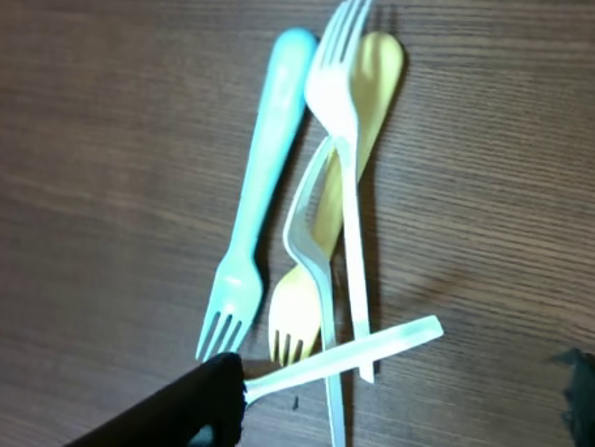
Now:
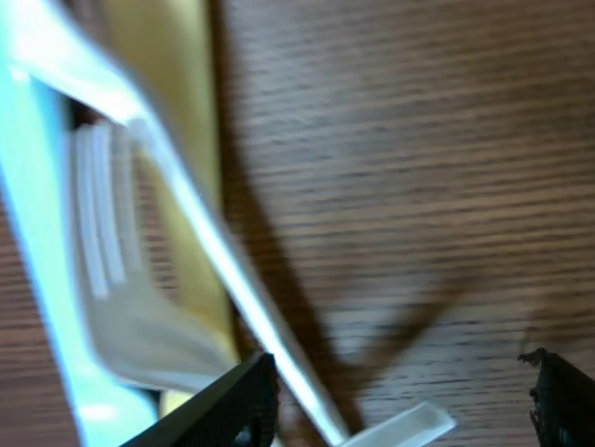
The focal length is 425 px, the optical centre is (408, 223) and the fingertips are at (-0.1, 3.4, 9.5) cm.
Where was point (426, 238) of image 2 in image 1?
[454, 243]
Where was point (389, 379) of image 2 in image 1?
[405, 317]
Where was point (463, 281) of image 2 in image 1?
[466, 272]
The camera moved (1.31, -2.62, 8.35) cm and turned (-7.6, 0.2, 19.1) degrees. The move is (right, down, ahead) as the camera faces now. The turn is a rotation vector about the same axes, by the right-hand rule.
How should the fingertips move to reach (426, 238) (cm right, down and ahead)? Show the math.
Same point in image 1: (454, 243)
Lens distortion: small
Without the rotation = (454, 243) rotated by (7.6, -0.2, -19.1) degrees = (447, 172)
Parallax in y = 172 − 238 = -66 px
Pixels from centre = 172 − 223 = -51 px
Depth = (focal length × move down − pixels from centre × move ahead) / parallax = (425 × (-2.62) − (-51) × 8.35) / (-66) = (-1113.5 − (-425.85)) / (-66) = -687.65 / (-66) = 10.4 cm
Right of the camera = (x − centre x) × depth / focal length = (426 − 408) × 10.4 / 425 = 0.4 cm
Down from the camera = (y − centre y) × depth / focal length = (238 − 223) × 10.4 / 425 = 0.4 cm
Offset = (right, down, depth) − fingertips = (0.4, 0.4, 10.4) − (-0.1, 3.4, 9.5) = (0.5, -3.0, 0.9) cm
Between the fingers? no
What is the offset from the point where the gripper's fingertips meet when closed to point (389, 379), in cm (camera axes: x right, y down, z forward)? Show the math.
Same point in image 1: (405, 317)
Lens distortion: small
Without the rotation = (405, 317) rotated by (7.6, -0.2, -19.1) degrees = (425, 256)
Parallax in y = 256 − 379 = -123 px
Pixels from centre = 256 − 223 = 33 px
Depth = (focal length × move down − pixels from centre × move ahead) / parallax = (425 × (-2.62) − 33 × 8.35) / (-123) = (-1113.5 − 275.55) / (-123) = -1389.05 / (-123) = 11.3 cm
Right of the camera = (x − centre x) × depth / focal length = (389 − 408) × 11.3 / 425 = -0.5 cm
Down from the camera = (y − centre y) × depth / focal length = (379 − 223) × 11.3 / 425 = 4.1 cm
Offset = (right, down, depth) − fingertips = (-0.5, 4.1, 11.3) − (-0.1, 3.4, 9.5) = (-0.4, 0.7, 1.8) cm
Between the fingers? maybe
